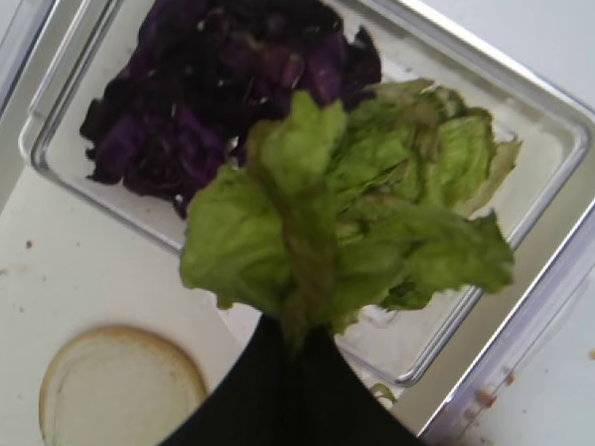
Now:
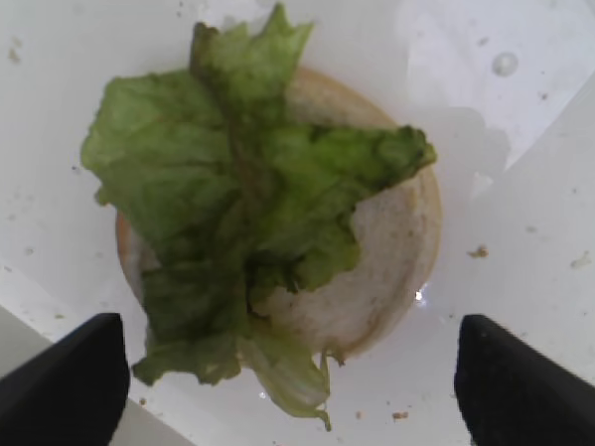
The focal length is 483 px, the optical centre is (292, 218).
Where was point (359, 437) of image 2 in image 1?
out of view
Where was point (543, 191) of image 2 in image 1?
hidden
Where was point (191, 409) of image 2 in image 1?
out of view
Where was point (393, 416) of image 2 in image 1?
out of view
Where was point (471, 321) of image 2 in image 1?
on the gripper
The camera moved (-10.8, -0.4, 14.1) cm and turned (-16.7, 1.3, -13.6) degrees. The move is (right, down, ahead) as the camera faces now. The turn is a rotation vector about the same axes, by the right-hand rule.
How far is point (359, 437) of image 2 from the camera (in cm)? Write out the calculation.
Same point in image 1: out of view, so can't triangulate
Estimated depth: about 18.4 cm
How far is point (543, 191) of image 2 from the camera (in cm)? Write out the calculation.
Same point in image 1: hidden, so can't triangulate
Estimated depth: about 13.5 cm
